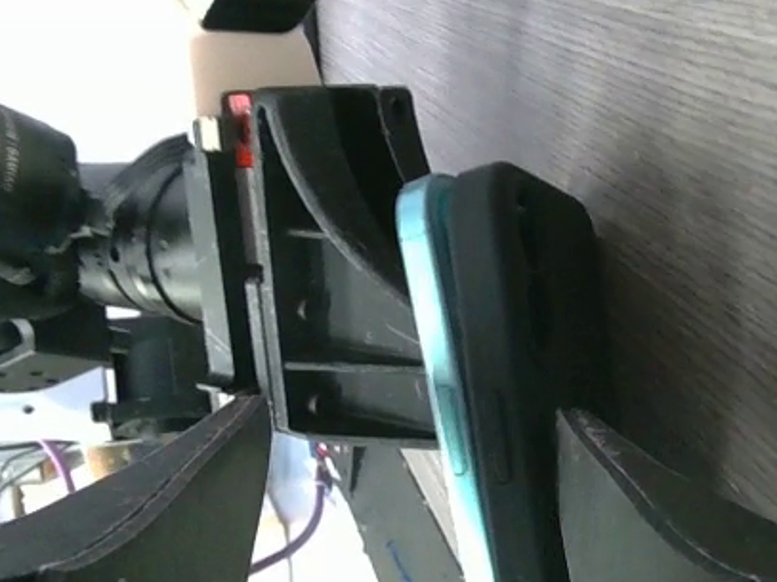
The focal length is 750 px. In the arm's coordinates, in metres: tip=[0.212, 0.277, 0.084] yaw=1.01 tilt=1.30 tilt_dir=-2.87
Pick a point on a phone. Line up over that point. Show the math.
Phone: at (497, 247)
Going straight down, the gripper lands at: (704, 393)
Error right in the picture: about 0.002 m
Error up in the picture: about 0.034 m
Picture right, in the arm's axes = (cos(yaw), sin(yaw)) = (cos(1.01), sin(1.01)) = (0.532, 0.847)
Picture up, in the arm's axes = (-sin(yaw), cos(yaw)) = (-0.847, 0.532)
Move = error right * picture right + error up * picture up = 0.002 * (0.532, 0.847) + 0.034 * (-0.847, 0.532) = (-0.028, 0.020) m
Goal = tip + move = (0.212, 0.277) + (-0.028, 0.020) = (0.184, 0.297) m
Length of the move = sqrt((-0.028)^2 + 0.020^2) = 0.034 m
Already lined up (within 0.02 m)? 0.034 >= 0.02, so no
